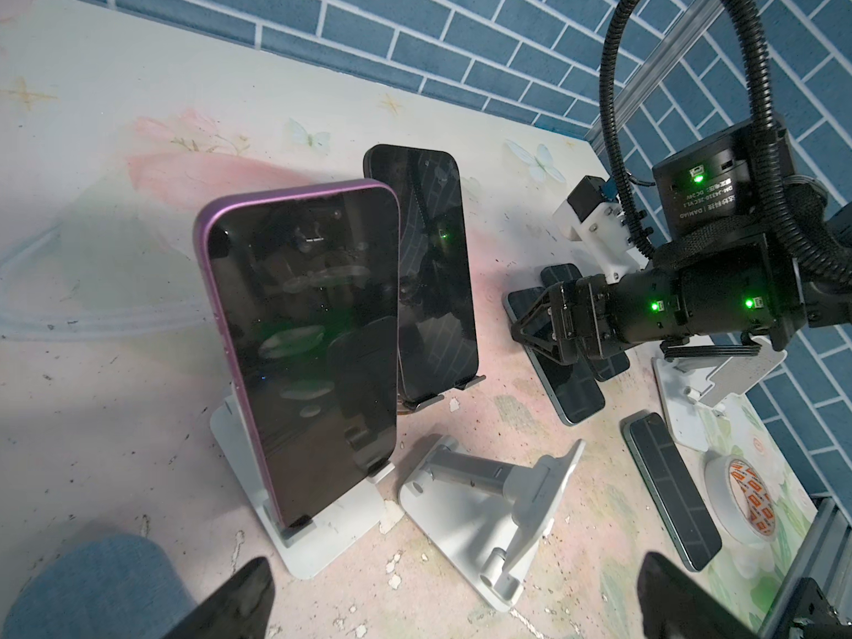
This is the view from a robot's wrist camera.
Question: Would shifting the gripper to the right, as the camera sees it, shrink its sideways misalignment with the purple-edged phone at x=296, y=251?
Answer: No

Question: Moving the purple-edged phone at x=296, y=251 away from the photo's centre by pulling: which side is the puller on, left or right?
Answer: Left

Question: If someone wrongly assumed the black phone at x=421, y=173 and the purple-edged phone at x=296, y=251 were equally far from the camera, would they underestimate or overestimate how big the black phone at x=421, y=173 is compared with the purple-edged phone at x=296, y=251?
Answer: Underestimate

